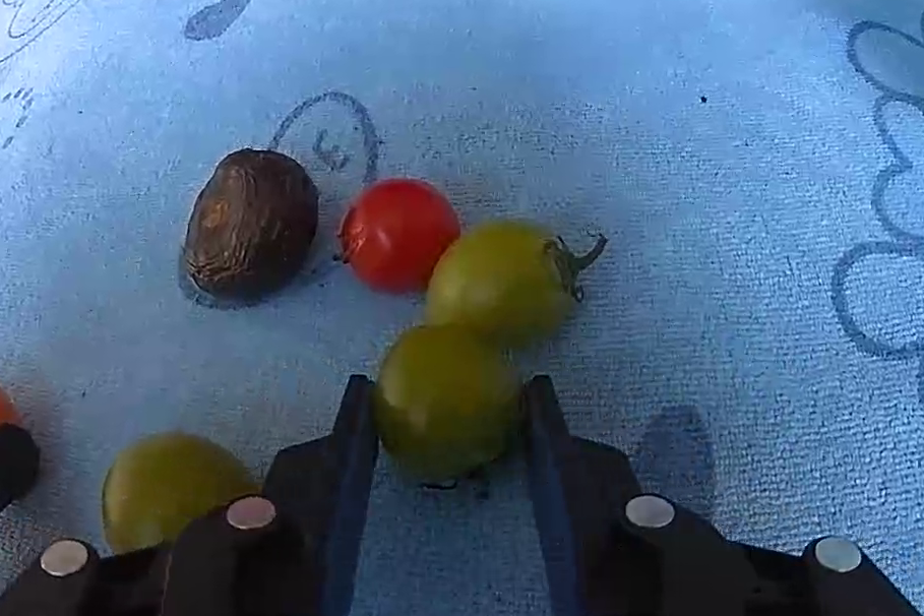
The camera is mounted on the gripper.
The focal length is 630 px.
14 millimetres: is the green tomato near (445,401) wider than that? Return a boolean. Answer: True
